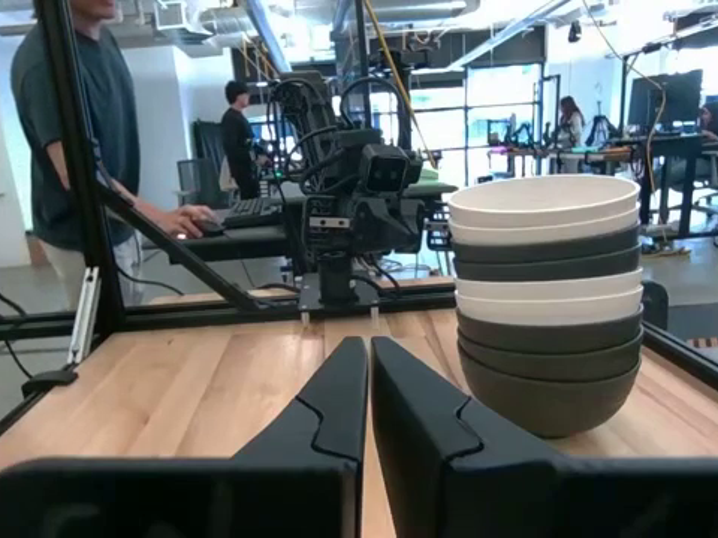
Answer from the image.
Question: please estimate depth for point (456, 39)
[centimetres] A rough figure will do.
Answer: The depth is 506 centimetres.

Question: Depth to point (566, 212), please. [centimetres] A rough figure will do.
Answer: Depth: 36 centimetres.

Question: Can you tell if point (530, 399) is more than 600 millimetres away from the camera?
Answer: no

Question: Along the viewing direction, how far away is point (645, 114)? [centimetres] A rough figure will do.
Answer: Roughly 414 centimetres from the viewpoint.

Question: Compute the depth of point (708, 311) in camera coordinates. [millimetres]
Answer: 2890 millimetres, roughly.

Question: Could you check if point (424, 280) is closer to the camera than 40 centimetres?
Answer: no

